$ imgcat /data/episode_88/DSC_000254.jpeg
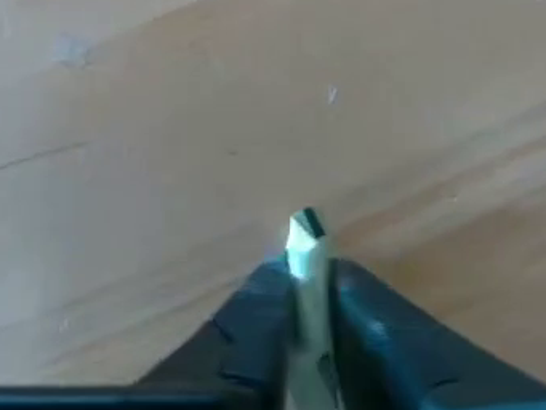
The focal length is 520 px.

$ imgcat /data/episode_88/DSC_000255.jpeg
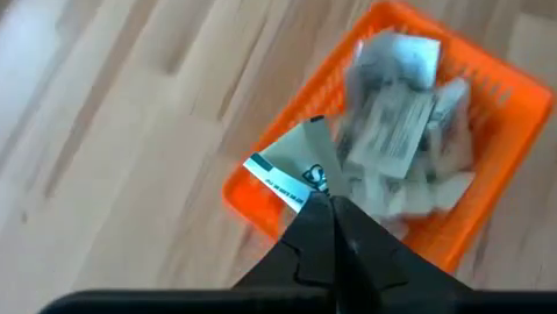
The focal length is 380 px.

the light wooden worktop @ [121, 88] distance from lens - 295mm
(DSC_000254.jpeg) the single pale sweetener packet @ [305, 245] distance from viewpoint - 103mm
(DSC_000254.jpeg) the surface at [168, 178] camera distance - 105mm
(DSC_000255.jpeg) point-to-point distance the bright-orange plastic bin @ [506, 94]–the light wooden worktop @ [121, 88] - 267mm
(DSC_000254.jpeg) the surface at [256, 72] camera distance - 102mm
